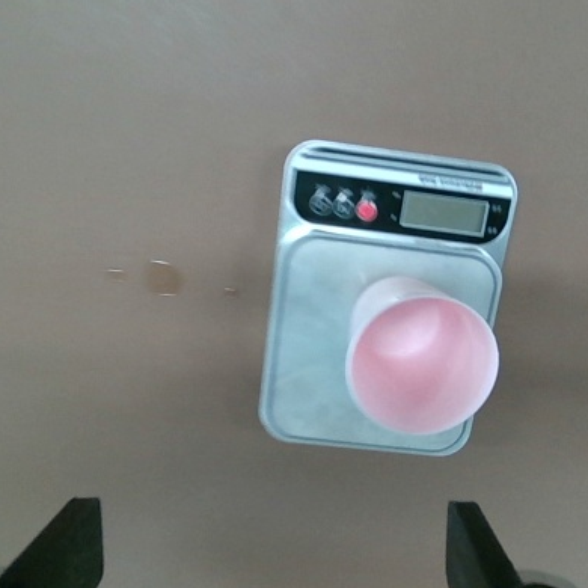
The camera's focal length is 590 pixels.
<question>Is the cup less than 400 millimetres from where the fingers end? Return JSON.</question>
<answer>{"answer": true}</answer>
